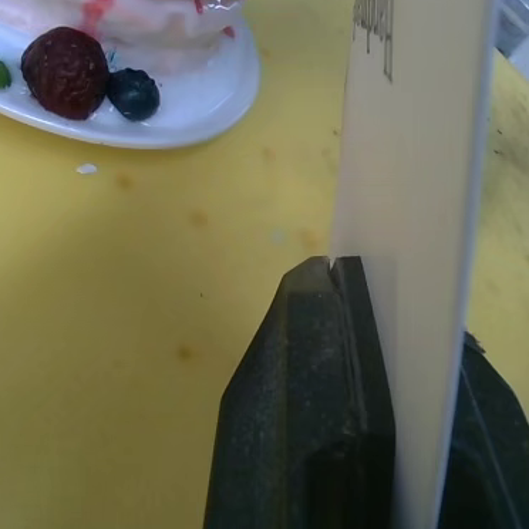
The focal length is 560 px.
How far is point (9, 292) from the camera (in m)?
0.11
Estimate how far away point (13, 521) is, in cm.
9.1
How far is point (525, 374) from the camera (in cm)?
19.9
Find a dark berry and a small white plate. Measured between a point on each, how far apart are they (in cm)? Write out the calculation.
Dark berry: pixel (63, 66), depth ≈ 12.4 cm
Small white plate: pixel (205, 100), depth ≈ 16.3 cm
Gap in the image plane ≈ 2.5 cm
Depth gap = 16.3 - 12.4 = 3.9 cm
Straight-line distance = √(gap in the image plane² + depth gap²) = √(2.5² + 3.9²) = 4.6 cm
